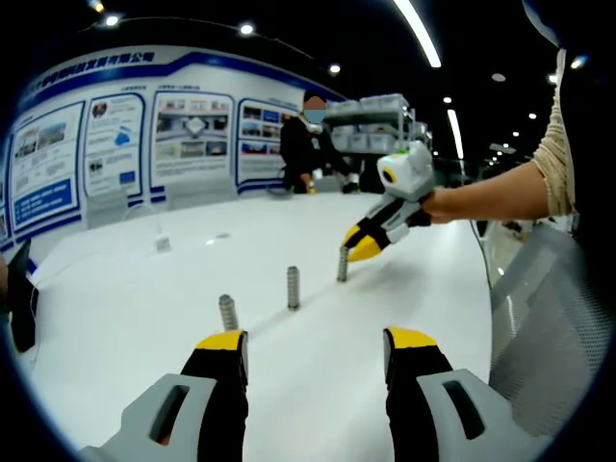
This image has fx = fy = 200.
Find the real distance, not the image one, between pixel x=397, y=287 and pixel x=428, y=334. Round it.
=> 11 centimeters
Now find how far pixel x=186, y=82 is from pixel x=186, y=116. Round it.
=> 42 centimeters
What depth would a depth sensor at the camera report for pixel x=349, y=224? Round it.
=> 66 centimeters
what is distance of pixel x=397, y=287 to the camera
Round it.
=> 30 centimeters
I need to know: is pixel x=186, y=116 over 100 centimeters from the camera?
=> yes
